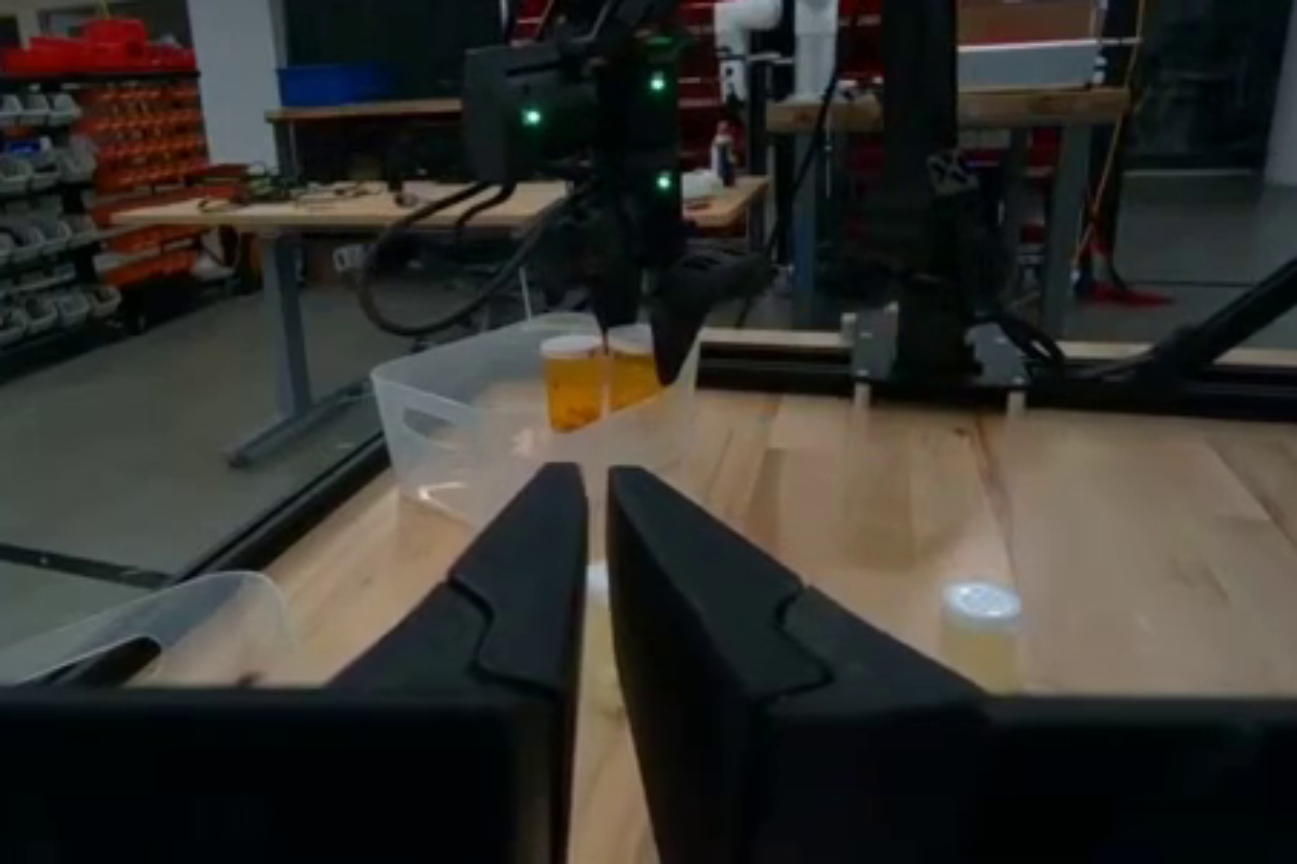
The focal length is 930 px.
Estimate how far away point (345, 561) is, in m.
0.532
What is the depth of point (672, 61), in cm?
54.3
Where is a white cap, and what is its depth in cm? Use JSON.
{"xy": [979, 604], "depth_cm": 34.2}
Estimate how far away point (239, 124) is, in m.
5.911
